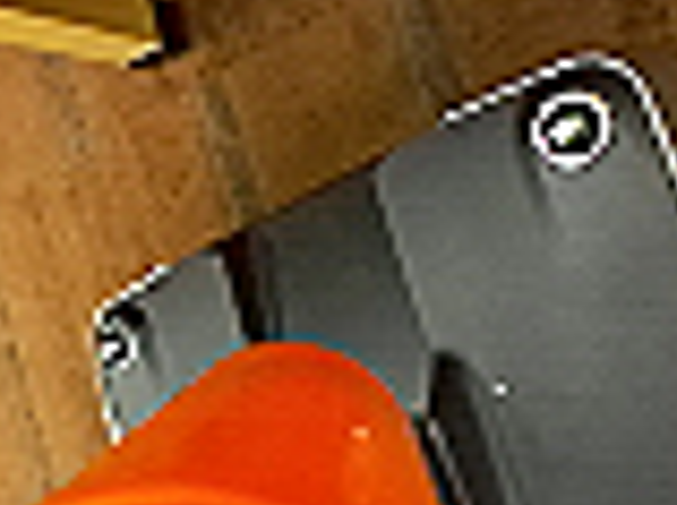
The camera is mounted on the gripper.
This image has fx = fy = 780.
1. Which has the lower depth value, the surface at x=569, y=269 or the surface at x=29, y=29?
The surface at x=569, y=269.
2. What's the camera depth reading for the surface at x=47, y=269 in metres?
1.343 m.
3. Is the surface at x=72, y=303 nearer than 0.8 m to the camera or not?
Nope.
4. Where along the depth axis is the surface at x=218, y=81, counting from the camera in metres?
1.108 m.
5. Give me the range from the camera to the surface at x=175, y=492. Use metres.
0.121 m.
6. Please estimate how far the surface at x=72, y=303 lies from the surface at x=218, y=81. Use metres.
0.486 m.
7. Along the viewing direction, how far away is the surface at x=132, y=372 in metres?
0.847 m.
